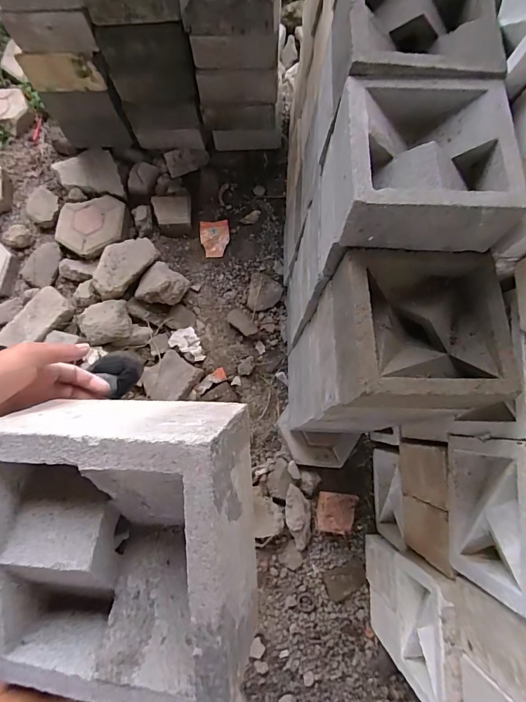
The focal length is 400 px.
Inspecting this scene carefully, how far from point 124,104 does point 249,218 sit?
450 mm

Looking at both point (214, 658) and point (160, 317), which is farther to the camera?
point (160, 317)

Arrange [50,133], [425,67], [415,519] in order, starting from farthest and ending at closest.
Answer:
[50,133]
[415,519]
[425,67]

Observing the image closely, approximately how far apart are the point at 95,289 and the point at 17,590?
0.90m

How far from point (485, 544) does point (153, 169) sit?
1214 millimetres

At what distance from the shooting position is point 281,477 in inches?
42.08

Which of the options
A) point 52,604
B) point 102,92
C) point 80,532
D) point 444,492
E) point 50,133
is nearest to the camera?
point 80,532

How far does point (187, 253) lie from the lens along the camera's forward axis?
118.7cm

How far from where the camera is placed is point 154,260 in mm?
1132

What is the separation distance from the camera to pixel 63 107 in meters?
1.05

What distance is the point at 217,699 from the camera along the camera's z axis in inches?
11.02

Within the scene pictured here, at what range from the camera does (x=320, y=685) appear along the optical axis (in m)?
0.98

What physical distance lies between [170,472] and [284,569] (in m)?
0.90

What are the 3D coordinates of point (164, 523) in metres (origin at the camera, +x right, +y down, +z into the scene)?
(-0.084, 0.146, 0.348)

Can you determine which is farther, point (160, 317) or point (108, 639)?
point (160, 317)

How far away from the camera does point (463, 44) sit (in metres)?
0.56

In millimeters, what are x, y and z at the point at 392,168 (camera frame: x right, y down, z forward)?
(167, -238, 519)

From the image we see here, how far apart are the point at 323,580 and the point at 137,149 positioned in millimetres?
1319

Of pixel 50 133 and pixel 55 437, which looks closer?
pixel 55 437

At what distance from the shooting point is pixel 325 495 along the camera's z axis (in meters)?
1.04

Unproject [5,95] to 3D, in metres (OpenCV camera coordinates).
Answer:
(-0.844, -0.836, 1.252)

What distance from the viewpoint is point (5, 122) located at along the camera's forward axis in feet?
4.04

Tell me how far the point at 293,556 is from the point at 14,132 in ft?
4.97
